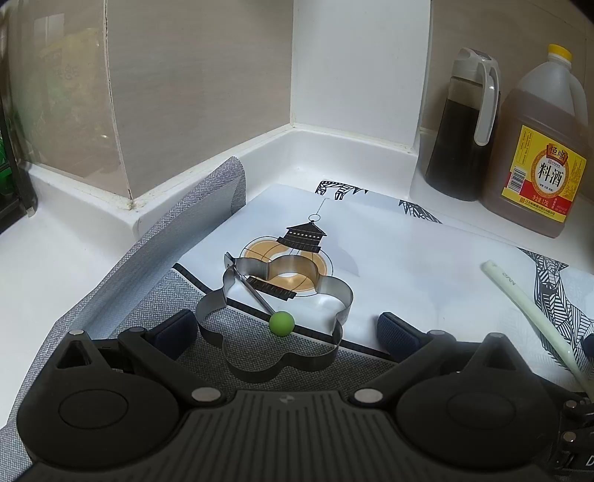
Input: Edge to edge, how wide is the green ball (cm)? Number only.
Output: 1.4
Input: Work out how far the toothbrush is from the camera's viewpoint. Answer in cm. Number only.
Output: 18.4
